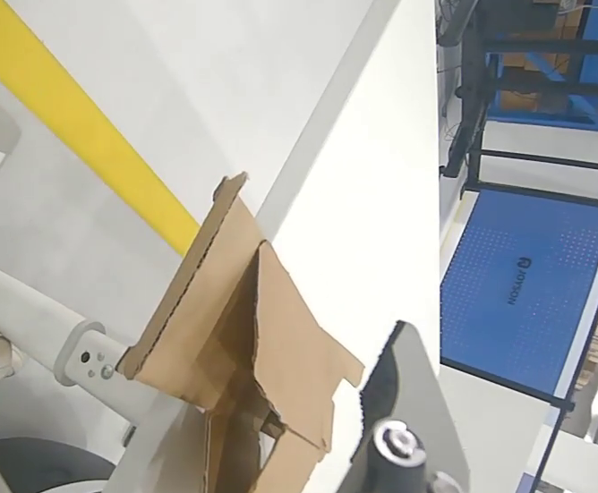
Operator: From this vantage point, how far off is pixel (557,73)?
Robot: 2.82 m
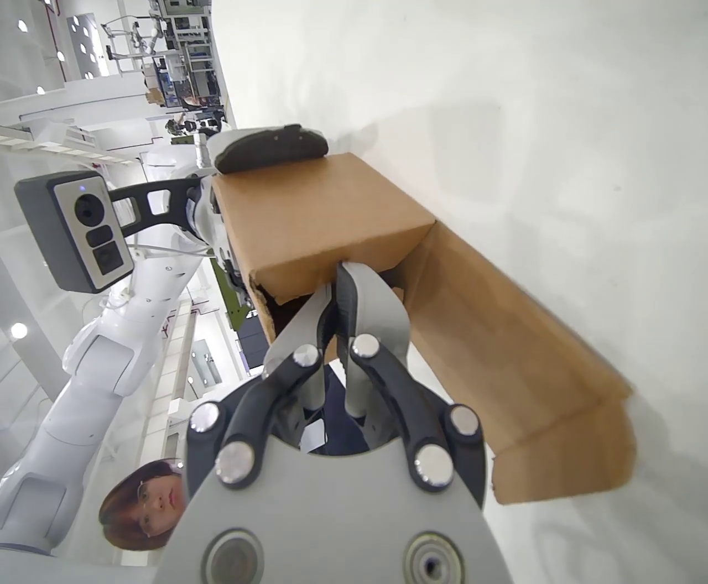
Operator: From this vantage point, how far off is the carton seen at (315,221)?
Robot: 0.11 m
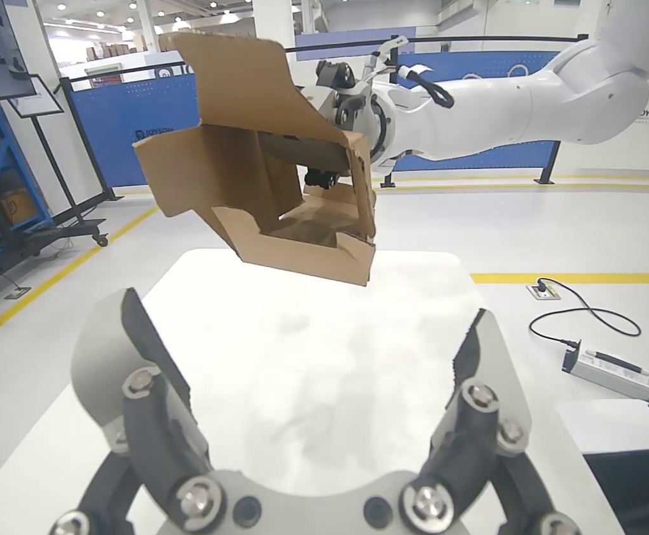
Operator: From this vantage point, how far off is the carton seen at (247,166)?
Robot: 0.21 m
